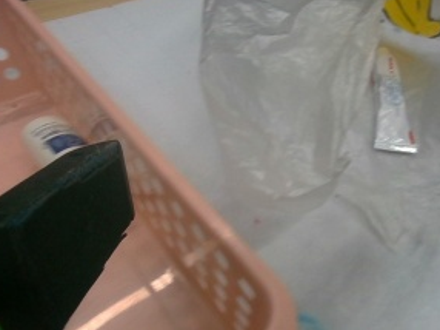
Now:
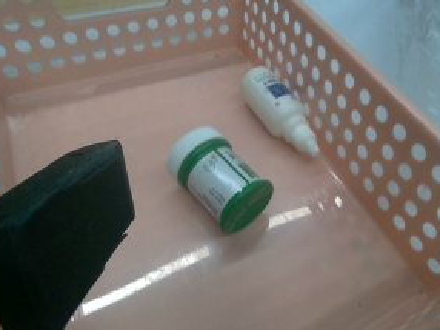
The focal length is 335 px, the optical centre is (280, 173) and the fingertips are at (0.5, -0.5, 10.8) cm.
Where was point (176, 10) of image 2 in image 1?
out of view
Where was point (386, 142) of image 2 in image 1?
[174, 218]
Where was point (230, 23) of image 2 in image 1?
[18, 66]
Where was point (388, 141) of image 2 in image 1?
[174, 216]
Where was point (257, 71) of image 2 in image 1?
[38, 123]
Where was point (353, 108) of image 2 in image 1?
[138, 176]
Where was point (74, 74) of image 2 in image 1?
out of view
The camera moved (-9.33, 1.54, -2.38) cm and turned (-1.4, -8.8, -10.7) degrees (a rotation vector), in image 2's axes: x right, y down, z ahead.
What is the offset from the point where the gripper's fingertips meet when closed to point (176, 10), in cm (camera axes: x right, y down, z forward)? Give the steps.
Match in image 1: out of view, so can't triangulate
Depth by eye ≈ 26.6 cm
Right of the camera ≈ -8.4 cm
Down from the camera ≈ -13.0 cm
Offset = (right, down, depth) − fingertips = (-8.4, -13.0, 26.6) − (0.5, -0.5, 10.8) = (-8.9, -12.5, 15.8) cm
Between the fingers? no
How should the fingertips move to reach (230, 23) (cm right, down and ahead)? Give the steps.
Match in image 1: (18, 66)
Lens distortion: small
With the camera's turn undone = (18, 66) rotated by (1.4, 8.8, 10.7) degrees = (112, 29)
Disparity in x = 112 − 230 = -118 px
Pixels from centre = 112 − 280 = -168 px
Depth = (focal length × move right − pixels from centre × move ahead) / disparity = (335 × (-9.33) − (-168) × (-2.38)) / (-118) = (-3125.55 − 399.84) / (-118) = -3525.39 / (-118) = 29.9 cm
Right of the camera = (x − centre x) × depth / focal length = (230 − 280) × 29.9 / 335 = -4.5 cm
Down from the camera = (y − centre y) × depth / focal length = (23 − 173) × 29.9 / 335 = -13.4 cm
Offset = (right, down, depth) − fingertips = (-4.5, -13.4, 29.9) − (0.5, -0.5, 10.8) = (-5.0, -12.9, 19.1) cm
Between the fingers? no
